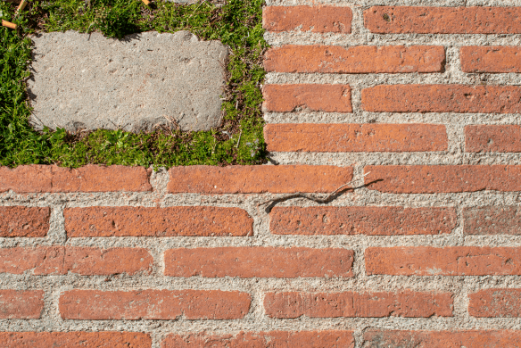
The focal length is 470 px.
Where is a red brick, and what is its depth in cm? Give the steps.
Pixel: (153, 304)
Opposite edges: (59, 306), (248, 304)
Size in pixels = √((248 − 59)² + (306 − 304)²) = 189 px
Actual size ≈ 26.8 cm
Distance from the camera = focal length × actual size / size in pixels = 470 × 26.8 / 189 = 66.6 cm
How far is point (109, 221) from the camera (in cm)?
66.8
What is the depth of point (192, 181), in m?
0.68
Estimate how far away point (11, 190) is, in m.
0.68
